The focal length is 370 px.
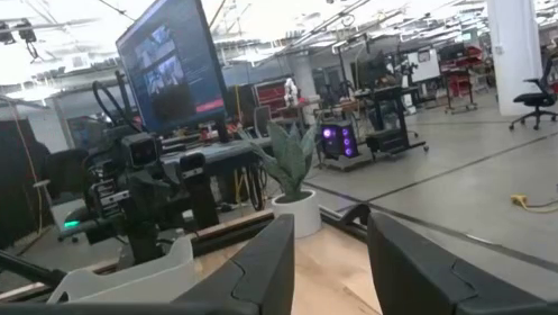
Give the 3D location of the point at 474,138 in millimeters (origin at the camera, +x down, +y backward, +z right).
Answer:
(-255, -4877, 2695)

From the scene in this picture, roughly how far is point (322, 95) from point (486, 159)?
236.1 centimetres

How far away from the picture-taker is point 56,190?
13.192ft

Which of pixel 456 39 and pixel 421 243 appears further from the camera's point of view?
pixel 456 39

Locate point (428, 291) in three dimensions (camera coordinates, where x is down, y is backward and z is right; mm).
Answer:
(26, -70, 29)

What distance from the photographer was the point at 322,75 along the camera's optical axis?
17.416ft

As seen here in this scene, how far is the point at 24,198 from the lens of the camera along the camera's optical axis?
4.06 meters

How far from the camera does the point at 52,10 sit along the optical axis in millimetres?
4193

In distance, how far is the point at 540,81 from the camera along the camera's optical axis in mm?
4716

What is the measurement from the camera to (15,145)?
4078mm

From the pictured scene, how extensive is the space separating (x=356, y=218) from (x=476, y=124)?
5539 mm

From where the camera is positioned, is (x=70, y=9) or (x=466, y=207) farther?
(x=70, y=9)

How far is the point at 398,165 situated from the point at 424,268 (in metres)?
4.61

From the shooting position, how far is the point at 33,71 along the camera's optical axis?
4.30m

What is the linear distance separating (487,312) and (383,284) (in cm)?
4.4

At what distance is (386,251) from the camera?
9.2cm

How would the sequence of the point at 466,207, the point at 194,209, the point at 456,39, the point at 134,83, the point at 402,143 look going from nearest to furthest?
the point at 194,209 → the point at 134,83 → the point at 466,207 → the point at 402,143 → the point at 456,39

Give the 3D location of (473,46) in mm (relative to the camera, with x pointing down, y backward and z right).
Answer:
(-1753, -5627, 3085)

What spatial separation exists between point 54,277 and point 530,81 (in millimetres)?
5683

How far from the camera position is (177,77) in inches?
49.26

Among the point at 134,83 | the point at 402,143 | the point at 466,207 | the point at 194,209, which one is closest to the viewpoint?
the point at 194,209

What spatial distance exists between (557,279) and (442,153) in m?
2.99

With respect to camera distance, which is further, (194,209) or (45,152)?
(45,152)
